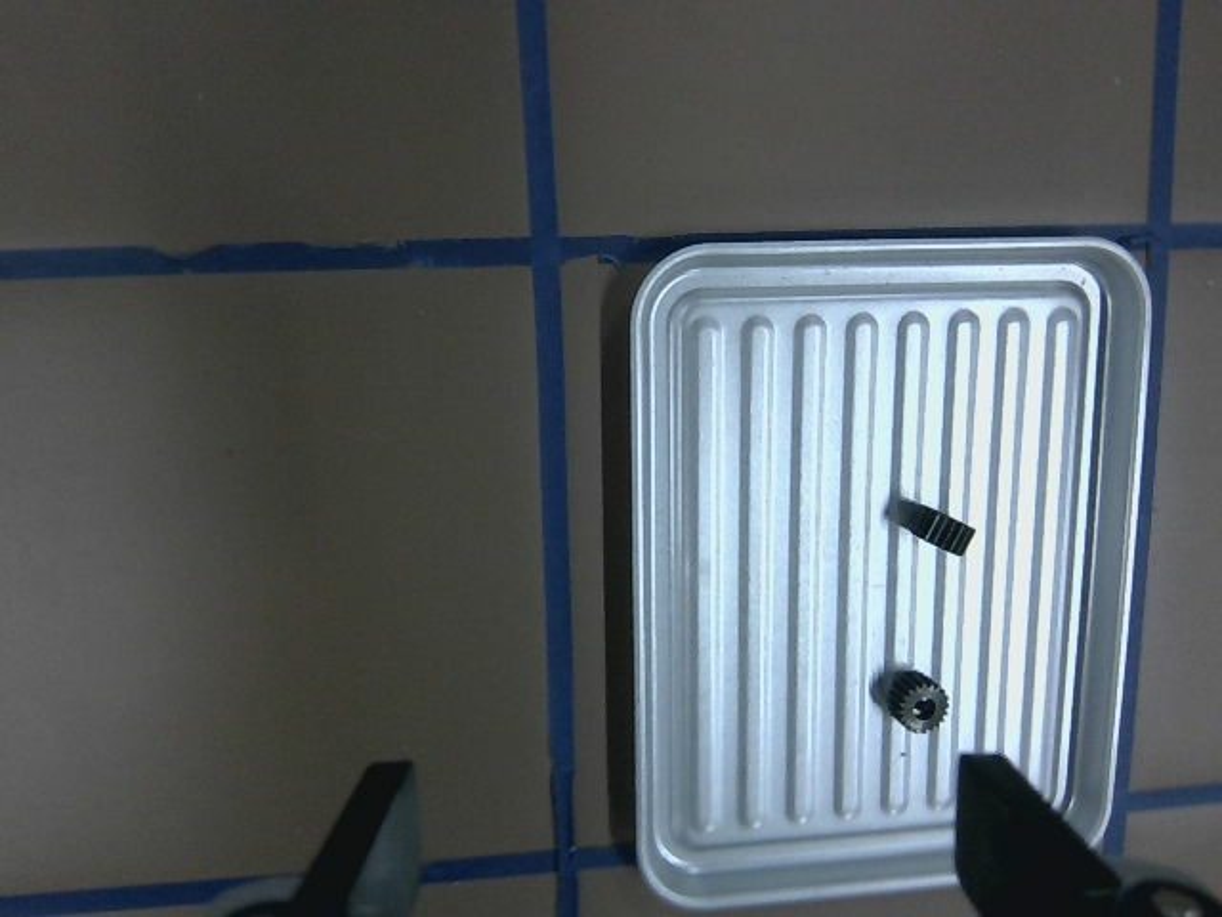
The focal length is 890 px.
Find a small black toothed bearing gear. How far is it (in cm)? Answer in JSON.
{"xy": [919, 702], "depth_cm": 35.7}
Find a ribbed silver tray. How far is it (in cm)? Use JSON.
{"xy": [821, 383], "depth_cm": 33.5}
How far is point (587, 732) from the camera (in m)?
0.351
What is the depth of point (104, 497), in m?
0.314
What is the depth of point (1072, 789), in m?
0.381
